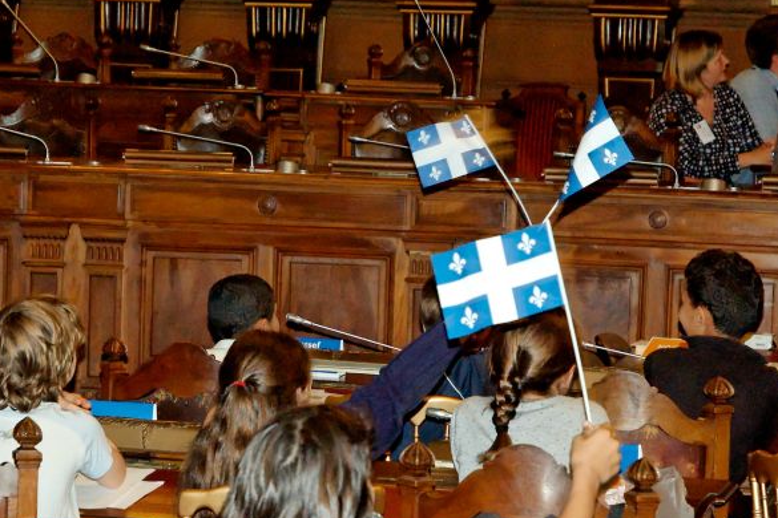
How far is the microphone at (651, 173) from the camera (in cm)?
675.4
